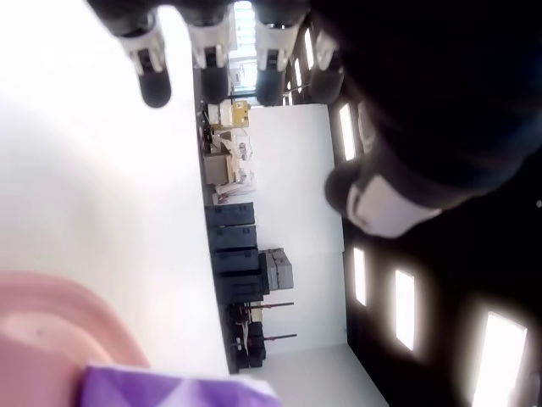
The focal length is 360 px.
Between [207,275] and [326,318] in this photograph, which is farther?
[326,318]

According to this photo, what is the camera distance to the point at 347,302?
4.844 meters

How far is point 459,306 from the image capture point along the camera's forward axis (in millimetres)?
2556

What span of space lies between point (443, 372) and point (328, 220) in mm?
2622

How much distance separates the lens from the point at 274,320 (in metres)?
4.719

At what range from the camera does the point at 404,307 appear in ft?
10.943

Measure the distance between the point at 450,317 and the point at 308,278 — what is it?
233.1cm

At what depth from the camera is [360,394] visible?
380.3 cm

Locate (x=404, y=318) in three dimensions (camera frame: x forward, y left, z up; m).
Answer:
(3.328, -1.386, -1.114)

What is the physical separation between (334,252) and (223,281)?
1.634 meters

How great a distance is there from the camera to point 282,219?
4.655 m

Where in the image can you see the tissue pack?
[169,392]

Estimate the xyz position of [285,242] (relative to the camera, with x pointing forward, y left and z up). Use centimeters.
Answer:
(467.9, -20.8, -41.9)

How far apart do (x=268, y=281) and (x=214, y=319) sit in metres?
3.582

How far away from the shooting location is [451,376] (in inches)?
98.65

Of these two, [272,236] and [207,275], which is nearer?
[207,275]

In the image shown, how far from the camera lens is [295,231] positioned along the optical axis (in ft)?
15.383
